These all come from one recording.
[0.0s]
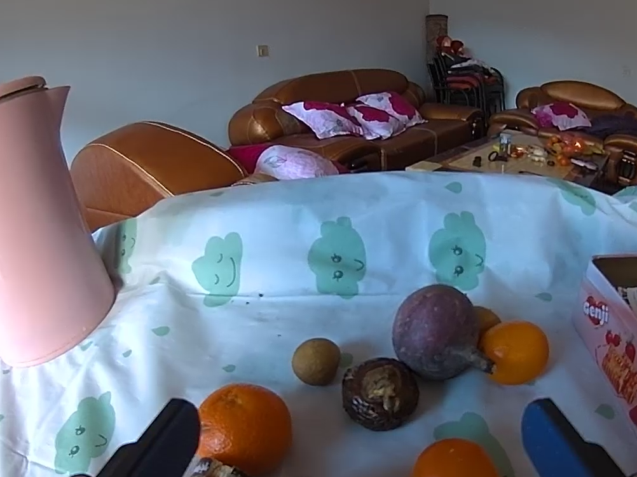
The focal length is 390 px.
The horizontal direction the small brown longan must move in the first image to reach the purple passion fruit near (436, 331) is right.
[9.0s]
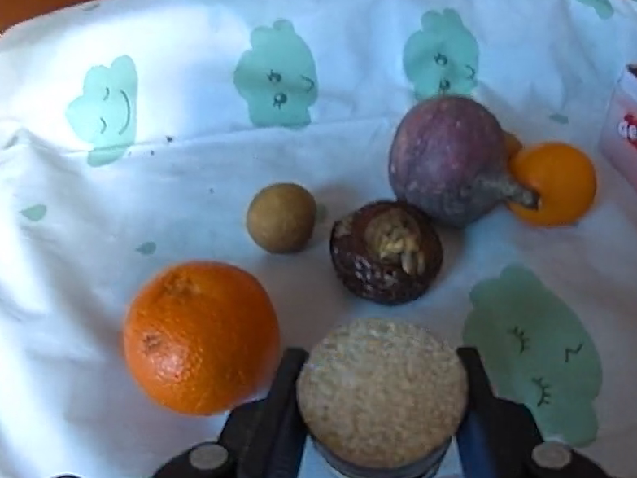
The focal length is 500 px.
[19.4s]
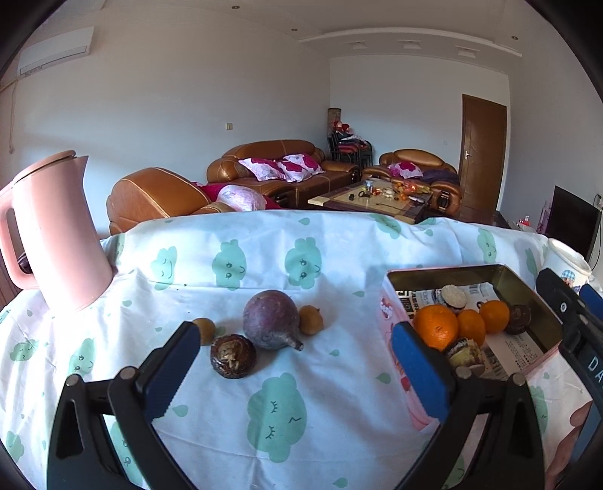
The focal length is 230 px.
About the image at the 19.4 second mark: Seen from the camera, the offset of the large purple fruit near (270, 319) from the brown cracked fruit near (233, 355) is 2.9 centimeters to the right, 2.7 centimeters up and 1.0 centimeters forward.
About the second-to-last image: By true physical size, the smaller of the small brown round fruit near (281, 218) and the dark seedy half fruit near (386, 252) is the small brown round fruit.
